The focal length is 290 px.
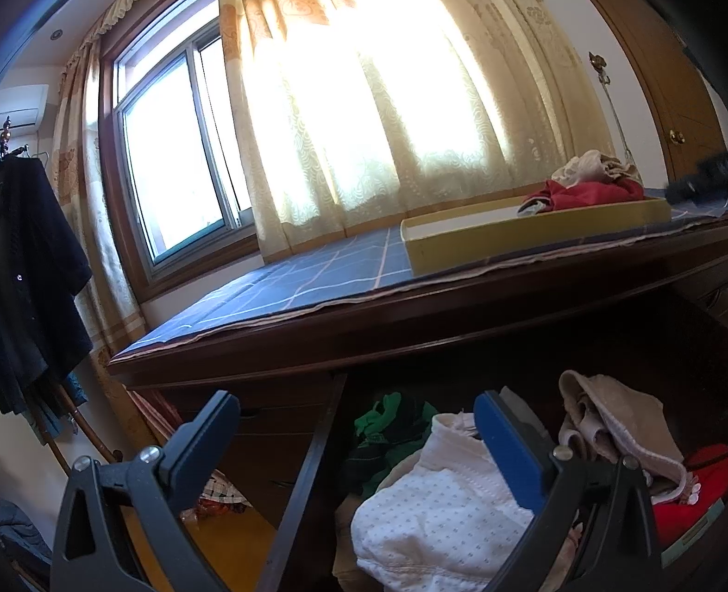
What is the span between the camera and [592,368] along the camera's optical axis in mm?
240

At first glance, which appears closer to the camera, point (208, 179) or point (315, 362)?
point (315, 362)

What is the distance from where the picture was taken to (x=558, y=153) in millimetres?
595

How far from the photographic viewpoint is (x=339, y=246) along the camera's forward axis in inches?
25.56

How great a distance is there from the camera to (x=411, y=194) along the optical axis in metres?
0.720

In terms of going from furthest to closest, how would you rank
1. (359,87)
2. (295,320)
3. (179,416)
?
(359,87)
(179,416)
(295,320)

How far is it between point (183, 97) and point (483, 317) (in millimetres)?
1346

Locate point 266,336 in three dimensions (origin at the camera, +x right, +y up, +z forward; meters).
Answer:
(-0.084, -0.035, 0.236)

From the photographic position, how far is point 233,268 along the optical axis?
0.899 metres

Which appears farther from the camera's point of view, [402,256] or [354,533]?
[402,256]

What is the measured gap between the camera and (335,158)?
2.310 feet

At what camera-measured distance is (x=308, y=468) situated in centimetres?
15.7

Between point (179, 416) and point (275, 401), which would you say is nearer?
point (275, 401)

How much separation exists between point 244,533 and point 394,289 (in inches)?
40.28

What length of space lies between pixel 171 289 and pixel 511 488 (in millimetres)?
1253

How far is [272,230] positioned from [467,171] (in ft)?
1.906

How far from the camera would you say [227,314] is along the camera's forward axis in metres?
0.310

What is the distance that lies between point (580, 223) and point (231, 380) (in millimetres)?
364

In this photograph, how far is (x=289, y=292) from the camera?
31.1 cm

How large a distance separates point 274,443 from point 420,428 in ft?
0.837

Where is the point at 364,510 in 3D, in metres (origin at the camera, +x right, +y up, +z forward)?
(0.001, -0.111, 0.117)

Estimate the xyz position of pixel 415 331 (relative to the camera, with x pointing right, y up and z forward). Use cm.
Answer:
(4.1, -2.8, 22.3)

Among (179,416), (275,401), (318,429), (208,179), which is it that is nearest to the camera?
(318,429)
